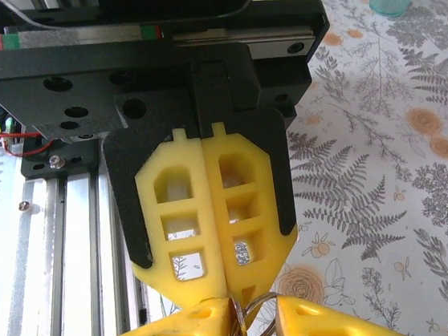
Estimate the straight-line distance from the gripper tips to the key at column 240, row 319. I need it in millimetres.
4 millimetres.
